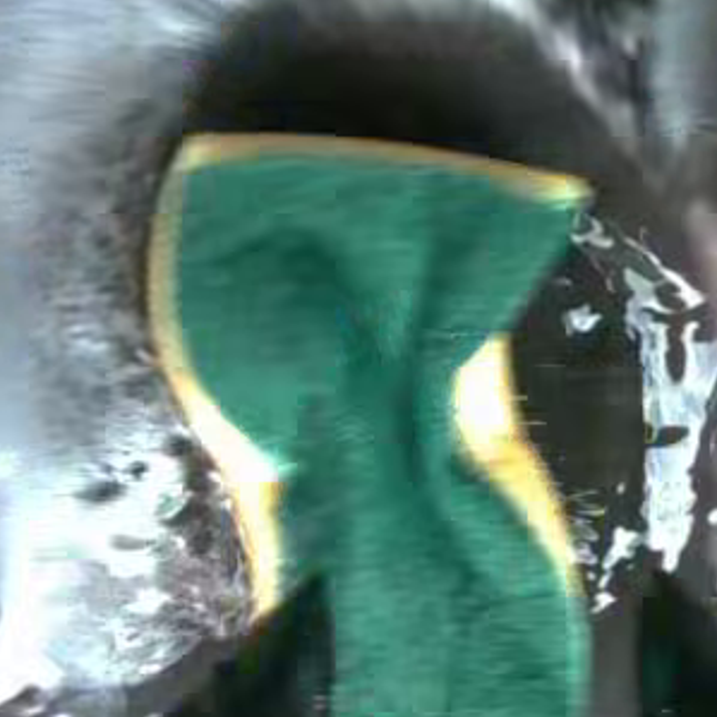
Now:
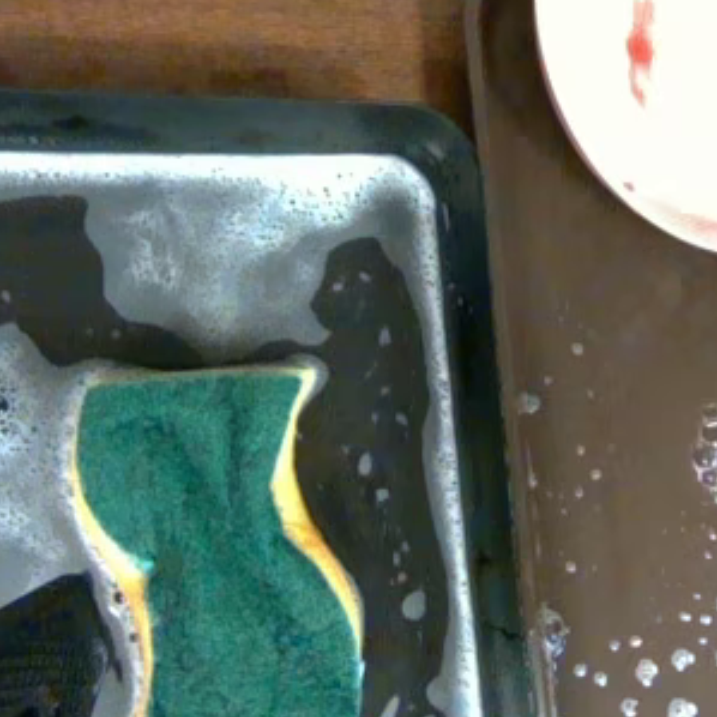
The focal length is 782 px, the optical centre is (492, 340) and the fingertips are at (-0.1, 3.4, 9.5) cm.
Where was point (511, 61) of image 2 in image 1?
out of view
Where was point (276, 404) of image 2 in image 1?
[511, 254]
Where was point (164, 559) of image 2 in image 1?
[310, 471]
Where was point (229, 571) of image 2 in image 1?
[399, 503]
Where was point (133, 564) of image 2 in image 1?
[262, 464]
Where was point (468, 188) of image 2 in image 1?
out of view
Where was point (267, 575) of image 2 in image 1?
[443, 509]
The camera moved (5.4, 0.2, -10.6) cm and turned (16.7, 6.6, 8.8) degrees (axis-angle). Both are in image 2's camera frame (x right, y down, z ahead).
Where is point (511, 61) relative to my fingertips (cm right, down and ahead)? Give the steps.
In image 1: out of view, so can't triangulate
Depth by eye ≈ 31.3 cm
Right of the camera = (x - centre x) · depth / focal length = (511 - 492) · 31.3 / 782 = 0.8 cm
Down from the camera = (y - centre y) · depth / focal length = (61 - 340) · 31.3 / 782 = -11.2 cm
From the fingertips = (right, down, depth) - fingertips = (0.8, -11.2, 31.3) - (-0.1, 3.4, 9.5) = (0.9, -14.6, 21.8) cm
Between the fingers? no
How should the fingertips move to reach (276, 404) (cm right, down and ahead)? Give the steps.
In image 1: (511, 254)
Lens distortion: small
With the camera's turn undone = (511, 254) rotated by (-16.7, -6.6, -8.8) degrees = (424, 488)
Shift in x = 424 - 276 = 148 px
Pixels from centre = 424 - 492 = -68 px
Depth = (focal length · move right - pixels from centre · move ahead) / shift = (782 · 5.4 - (-68) · (-10.6)) / 148 = (4222.8 - 720.8) / 148 = 3502 / 148 = 23.7 cm
Right of the camera = (x - centre x) · depth / focal length = (276 - 492) · 23.7 / 782 = -6.5 cm
Down from the camera = (y - centre y) · depth / focal length = (404 - 340) · 23.7 / 782 = 1.9 cm
From the fingertips = (right, down, depth) - fingertips = (-6.5, 1.9, 23.7) - (-0.1, 3.4, 9.5) = (-6.4, -1.5, 14.2) cm
Between the fingers? no
